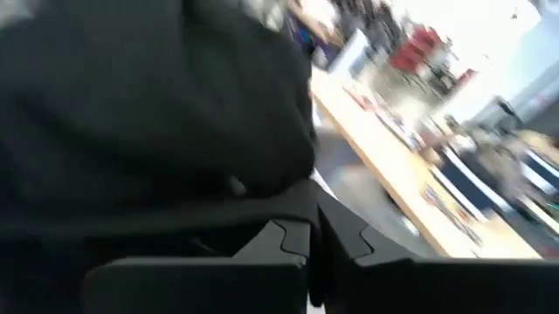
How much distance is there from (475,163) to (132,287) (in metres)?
1.113

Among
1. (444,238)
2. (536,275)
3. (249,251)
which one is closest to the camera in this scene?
(536,275)

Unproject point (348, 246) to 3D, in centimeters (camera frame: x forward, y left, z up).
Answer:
(6.2, -1.5, -2.0)

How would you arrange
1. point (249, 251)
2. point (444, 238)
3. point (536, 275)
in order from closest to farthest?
point (536, 275)
point (249, 251)
point (444, 238)

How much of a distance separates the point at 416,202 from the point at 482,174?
27.9 centimetres

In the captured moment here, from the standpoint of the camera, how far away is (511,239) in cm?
99.9

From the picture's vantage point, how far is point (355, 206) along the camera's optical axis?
1.935m

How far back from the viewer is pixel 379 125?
1173 millimetres

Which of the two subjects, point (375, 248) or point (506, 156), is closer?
point (375, 248)

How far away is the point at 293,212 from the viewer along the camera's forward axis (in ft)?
0.262

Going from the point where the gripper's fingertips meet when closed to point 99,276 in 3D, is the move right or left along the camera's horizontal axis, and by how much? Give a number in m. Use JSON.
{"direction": "left", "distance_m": 0.033}

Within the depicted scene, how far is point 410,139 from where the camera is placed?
1215mm

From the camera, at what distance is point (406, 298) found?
3.6 cm

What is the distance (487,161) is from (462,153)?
0.078 meters

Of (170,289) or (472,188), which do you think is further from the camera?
(472,188)

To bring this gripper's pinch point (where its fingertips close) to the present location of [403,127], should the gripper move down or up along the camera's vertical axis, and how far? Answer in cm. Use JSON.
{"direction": "up", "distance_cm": 15.3}

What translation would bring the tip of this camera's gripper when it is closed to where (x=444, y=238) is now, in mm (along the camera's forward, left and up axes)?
(652, -436, -203)

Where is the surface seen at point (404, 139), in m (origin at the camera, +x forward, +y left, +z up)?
(1.183, -0.526, 0.071)

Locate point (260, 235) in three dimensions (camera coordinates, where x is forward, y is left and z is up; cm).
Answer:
(6.7, 0.4, -1.9)

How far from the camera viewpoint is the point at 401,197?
31.87 inches

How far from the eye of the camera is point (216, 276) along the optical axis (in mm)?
35

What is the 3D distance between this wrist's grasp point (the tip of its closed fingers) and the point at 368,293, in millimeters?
61

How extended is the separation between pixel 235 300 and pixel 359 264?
0.028 m

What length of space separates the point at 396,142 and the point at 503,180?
36.7 cm

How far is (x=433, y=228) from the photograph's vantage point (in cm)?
77.4

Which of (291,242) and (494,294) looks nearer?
(494,294)

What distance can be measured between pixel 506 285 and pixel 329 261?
0.042 m
